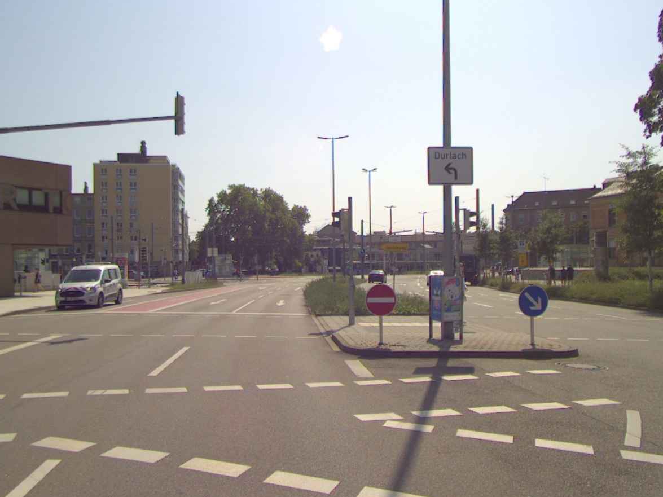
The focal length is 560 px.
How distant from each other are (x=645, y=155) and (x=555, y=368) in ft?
68.3

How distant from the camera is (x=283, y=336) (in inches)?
464

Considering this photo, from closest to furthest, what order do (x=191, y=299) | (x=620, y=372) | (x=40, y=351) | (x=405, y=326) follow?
1. (x=620, y=372)
2. (x=40, y=351)
3. (x=405, y=326)
4. (x=191, y=299)

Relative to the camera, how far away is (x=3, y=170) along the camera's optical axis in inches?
1159

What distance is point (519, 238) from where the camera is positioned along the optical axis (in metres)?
43.6

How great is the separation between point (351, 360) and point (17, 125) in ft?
39.7

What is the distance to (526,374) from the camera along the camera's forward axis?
8040mm

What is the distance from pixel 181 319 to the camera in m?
15.3

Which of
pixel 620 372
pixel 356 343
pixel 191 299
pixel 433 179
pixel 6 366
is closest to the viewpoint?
pixel 6 366

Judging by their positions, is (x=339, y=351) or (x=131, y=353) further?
(x=339, y=351)

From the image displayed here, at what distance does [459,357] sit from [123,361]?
5.49 m

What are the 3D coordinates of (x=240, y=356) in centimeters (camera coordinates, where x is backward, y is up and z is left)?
(-899, -171, 151)

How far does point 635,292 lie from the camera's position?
25.3 meters

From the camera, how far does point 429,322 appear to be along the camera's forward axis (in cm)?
1505

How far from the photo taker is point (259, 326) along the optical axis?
1361cm

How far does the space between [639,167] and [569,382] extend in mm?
21732

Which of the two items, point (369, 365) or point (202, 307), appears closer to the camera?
point (369, 365)

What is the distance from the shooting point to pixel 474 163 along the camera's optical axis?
11552 mm

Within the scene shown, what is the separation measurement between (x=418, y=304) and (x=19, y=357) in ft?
44.9

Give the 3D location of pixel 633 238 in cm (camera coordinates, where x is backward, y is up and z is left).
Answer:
(-2500, 38, -1292)

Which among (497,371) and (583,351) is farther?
(583,351)

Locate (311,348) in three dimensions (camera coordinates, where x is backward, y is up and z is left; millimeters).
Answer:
(-10322, -1794, 383)

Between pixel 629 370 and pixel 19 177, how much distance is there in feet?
103
